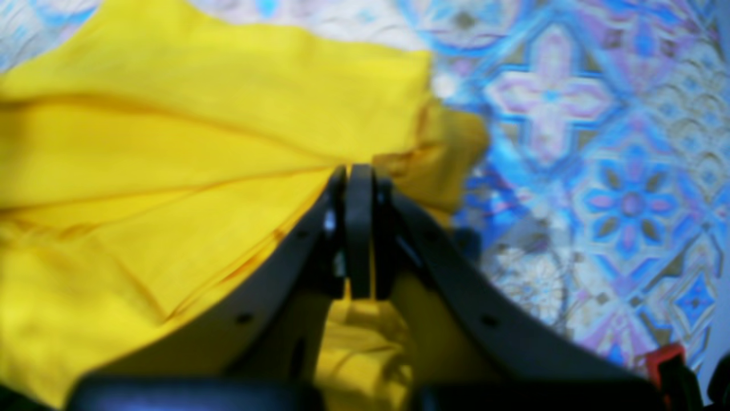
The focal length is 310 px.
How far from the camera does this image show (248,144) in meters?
0.184

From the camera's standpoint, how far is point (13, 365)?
18.2 centimetres

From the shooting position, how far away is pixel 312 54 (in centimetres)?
18.8

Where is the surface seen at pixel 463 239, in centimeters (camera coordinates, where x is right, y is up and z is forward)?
(6.5, -2.2, 20.7)

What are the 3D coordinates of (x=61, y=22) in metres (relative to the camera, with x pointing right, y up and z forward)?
(-0.181, 0.109, 0.182)

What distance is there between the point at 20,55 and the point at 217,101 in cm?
12.6

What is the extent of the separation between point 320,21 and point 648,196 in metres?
0.247

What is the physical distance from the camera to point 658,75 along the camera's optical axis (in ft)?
0.681

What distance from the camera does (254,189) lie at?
7.41 inches

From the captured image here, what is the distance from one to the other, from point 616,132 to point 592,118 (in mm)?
20

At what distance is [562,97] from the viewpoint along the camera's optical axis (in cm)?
20.5

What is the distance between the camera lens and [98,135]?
18.2 cm

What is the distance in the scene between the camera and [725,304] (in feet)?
0.717

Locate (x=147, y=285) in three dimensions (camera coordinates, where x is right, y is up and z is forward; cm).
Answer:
(-12.6, -4.6, 18.1)

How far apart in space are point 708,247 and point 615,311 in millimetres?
82

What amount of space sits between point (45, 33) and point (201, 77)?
0.330 ft

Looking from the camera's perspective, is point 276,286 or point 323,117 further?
point 323,117

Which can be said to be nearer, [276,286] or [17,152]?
[276,286]

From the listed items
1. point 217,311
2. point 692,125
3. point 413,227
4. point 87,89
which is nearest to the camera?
point 217,311

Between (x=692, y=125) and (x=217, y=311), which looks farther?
(x=692, y=125)

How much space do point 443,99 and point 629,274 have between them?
6.94 inches

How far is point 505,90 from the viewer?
0.202 metres

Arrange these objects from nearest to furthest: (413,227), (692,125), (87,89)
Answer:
(413,227)
(87,89)
(692,125)
